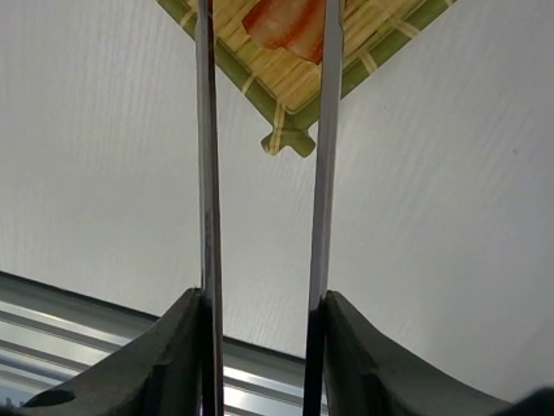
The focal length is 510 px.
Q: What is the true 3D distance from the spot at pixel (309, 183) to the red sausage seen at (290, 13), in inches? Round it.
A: 3
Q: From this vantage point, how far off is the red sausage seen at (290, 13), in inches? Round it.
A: 8
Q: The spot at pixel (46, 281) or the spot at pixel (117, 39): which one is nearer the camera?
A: spot at pixel (117, 39)
